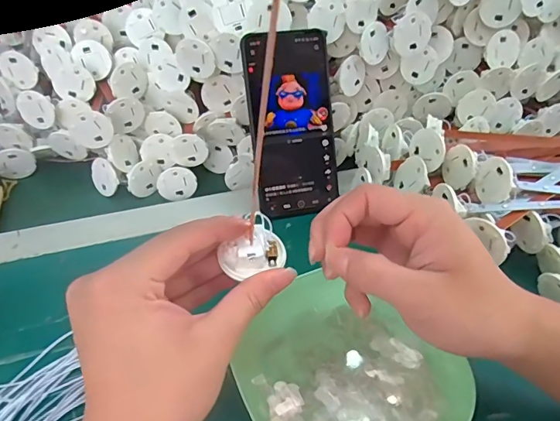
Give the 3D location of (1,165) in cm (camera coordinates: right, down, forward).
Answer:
(-28.5, -4.6, 44.9)

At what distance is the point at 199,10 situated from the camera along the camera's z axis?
15.53 inches

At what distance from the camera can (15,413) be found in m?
0.278

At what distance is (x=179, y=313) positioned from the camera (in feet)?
0.688

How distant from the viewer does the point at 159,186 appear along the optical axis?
44.1cm

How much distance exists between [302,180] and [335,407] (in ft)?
0.669

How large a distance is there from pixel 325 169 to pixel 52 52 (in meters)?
0.296

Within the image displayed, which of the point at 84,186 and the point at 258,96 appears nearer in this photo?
the point at 258,96

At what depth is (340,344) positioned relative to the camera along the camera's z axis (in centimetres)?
32.1

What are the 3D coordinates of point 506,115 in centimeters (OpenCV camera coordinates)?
(24.0, -10.0, 46.6)

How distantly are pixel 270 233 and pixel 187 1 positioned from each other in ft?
0.900

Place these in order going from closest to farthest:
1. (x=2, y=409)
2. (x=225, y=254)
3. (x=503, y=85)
(x=225, y=254) → (x=2, y=409) → (x=503, y=85)

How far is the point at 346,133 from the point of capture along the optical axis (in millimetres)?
469

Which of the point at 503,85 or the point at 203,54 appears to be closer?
the point at 203,54

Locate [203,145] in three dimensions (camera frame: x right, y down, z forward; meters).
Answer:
(-0.077, -0.065, 0.438)

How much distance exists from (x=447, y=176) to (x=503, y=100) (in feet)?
0.429

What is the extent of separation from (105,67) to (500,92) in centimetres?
40.8

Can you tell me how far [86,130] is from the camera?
40.5 centimetres

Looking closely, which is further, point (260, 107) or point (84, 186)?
point (84, 186)

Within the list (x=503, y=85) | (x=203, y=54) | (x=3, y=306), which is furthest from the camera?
(x=503, y=85)

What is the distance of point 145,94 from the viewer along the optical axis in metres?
0.460

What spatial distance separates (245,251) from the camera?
241mm

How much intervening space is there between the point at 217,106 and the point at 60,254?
8.09 inches
